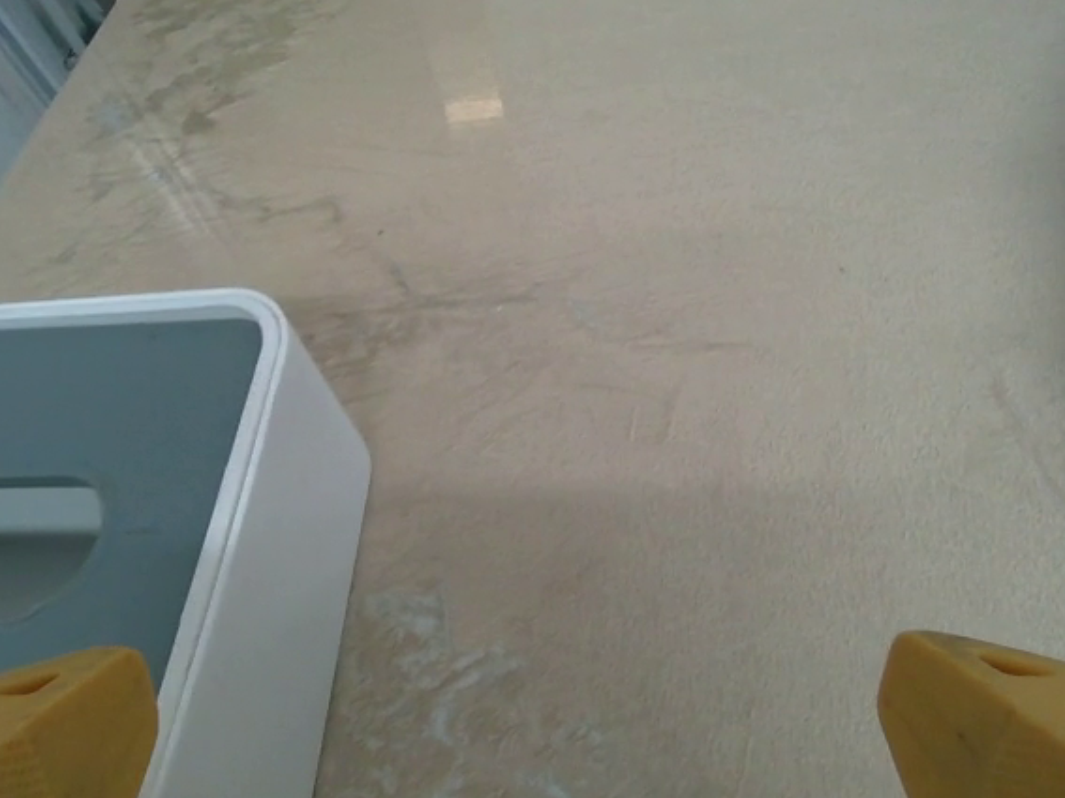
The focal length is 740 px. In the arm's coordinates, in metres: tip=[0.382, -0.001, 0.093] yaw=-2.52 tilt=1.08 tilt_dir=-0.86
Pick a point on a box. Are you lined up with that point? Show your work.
Box: at (269, 524)
Where the gripper would land if it went straight down: (568, 772)
Error right in the picture: about -0.054 m
Error up in the picture: about 0.038 m
Picture right, in the arm's axes = (cos(yaw), sin(yaw)) = (cos(-2.52), sin(-2.52)) = (-0.813, -0.582)
Picture up, in the arm's axes = (-sin(yaw), cos(yaw)) = (0.582, -0.813)
Move = error right * picture right + error up * picture up = -0.054 * (-0.813, -0.582) + 0.038 * (0.582, -0.813) = (0.066, 0.001) m
Target = tip + move = (0.382, -0.001) + (0.066, 0.001) = (0.448, 0.000) m
Distance to move = sqrt(0.066^2 + 0.001^2) = 0.066 m
Lined up (within 0.02 m)? 0.066 >= 0.02, so no
